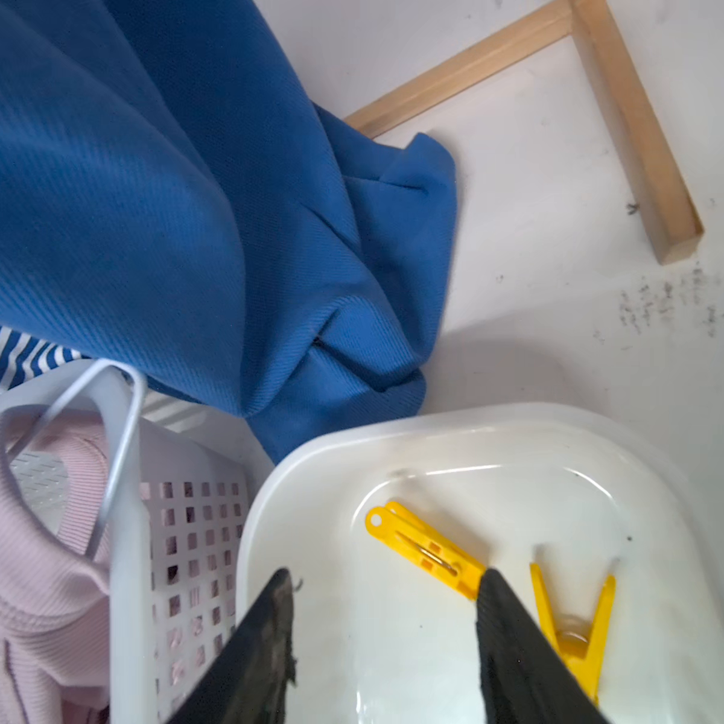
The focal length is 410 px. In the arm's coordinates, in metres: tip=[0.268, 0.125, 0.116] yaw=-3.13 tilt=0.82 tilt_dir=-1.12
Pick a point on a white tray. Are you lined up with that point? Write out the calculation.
White tray: at (671, 504)
Going straight down, the gripper lands at: (475, 535)
Offset right in the image: about 0.067 m
Offset up in the image: about 0.017 m
Image right, in the arm's axes = (cos(yaw), sin(yaw)) = (cos(-3.13), sin(-3.13)) = (-1.000, -0.012)
Image up, in the arm's axes = (-sin(yaw), cos(yaw)) = (0.012, -1.000)
Move = offset right * image right + offset up * image up = 0.067 * (-1.000, -0.012) + 0.017 * (0.012, -1.000) = (-0.067, -0.018) m
Goal = tip + move = (0.268, 0.125) + (-0.067, -0.018) = (0.201, 0.107) m
Length of the move = sqrt((-0.067)^2 + (-0.018)^2) = 0.069 m
Lined up (within 0.02 m)? 0.069 >= 0.02, so no
